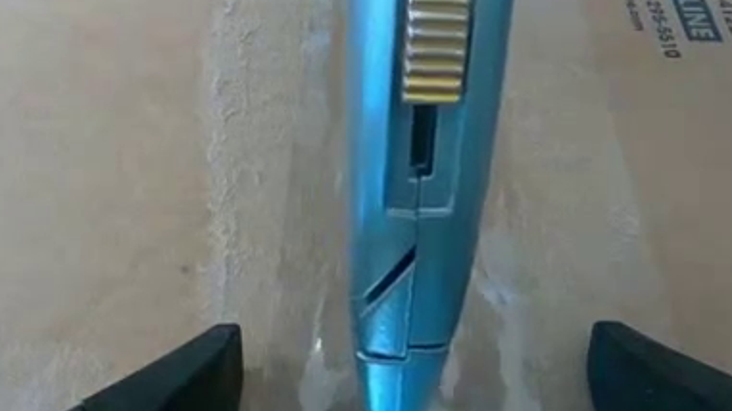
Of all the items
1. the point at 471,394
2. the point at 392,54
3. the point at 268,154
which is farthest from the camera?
the point at 268,154

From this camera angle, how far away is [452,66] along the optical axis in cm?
8.0

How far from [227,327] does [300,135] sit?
5.3 cm

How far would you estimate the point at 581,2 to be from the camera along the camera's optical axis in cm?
16.8

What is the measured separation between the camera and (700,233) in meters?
0.127

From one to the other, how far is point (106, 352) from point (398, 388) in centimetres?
5.4

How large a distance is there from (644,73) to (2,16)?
0.164m

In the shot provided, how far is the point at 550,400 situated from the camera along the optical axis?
10.7 centimetres

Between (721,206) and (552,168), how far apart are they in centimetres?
3.6

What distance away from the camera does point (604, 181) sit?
0.134m

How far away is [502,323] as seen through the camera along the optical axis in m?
0.116

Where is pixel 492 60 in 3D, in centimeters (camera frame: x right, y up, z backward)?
(1.7, 1.9, -8.2)

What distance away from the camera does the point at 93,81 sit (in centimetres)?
15.0

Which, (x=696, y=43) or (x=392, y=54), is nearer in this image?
(x=392, y=54)

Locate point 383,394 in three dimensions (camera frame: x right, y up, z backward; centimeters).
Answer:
(0.3, -3.0, -9.8)

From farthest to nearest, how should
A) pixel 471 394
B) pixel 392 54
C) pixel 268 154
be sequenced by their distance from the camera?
pixel 268 154
pixel 471 394
pixel 392 54

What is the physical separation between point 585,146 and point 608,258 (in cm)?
2.9

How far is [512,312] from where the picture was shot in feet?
0.384

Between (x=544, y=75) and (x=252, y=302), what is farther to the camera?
(x=544, y=75)

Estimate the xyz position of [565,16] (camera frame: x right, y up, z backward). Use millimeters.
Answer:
(52, 49, -165)

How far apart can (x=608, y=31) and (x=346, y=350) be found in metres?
0.109

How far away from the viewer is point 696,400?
78 millimetres

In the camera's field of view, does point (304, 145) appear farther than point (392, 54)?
Yes
